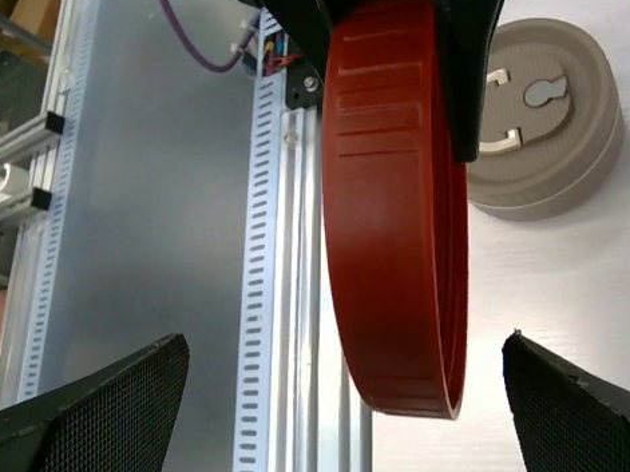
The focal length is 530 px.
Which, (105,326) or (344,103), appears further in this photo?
(105,326)

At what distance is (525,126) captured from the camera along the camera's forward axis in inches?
11.94

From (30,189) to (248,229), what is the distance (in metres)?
0.421

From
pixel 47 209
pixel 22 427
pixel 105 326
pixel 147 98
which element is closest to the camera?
pixel 22 427

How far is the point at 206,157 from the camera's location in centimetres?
58.2

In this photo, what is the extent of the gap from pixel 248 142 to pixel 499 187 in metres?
0.306

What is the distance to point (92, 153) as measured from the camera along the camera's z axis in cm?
73.9

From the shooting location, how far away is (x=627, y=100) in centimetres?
32.9

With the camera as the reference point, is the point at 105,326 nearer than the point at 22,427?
No

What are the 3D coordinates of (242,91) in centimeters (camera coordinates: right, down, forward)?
(-7.6, -15.3, 57.5)

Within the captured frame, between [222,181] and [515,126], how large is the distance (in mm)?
327

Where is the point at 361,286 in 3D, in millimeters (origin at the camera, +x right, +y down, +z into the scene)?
(8, 9, 93)

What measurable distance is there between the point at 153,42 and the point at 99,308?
35.4cm

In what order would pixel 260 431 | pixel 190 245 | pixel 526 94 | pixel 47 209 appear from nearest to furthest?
pixel 526 94, pixel 260 431, pixel 190 245, pixel 47 209

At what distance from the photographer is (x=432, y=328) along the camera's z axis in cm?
9.1

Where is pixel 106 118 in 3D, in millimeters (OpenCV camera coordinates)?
(-281, -158, 742)

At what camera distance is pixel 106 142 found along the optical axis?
725 mm

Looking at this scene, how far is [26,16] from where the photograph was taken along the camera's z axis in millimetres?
2710

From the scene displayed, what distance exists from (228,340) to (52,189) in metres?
0.446

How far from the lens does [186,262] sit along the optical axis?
55.2cm

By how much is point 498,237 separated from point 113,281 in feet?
1.487

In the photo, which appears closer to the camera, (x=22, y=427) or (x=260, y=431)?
(x=22, y=427)

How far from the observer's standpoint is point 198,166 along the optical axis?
0.586 metres
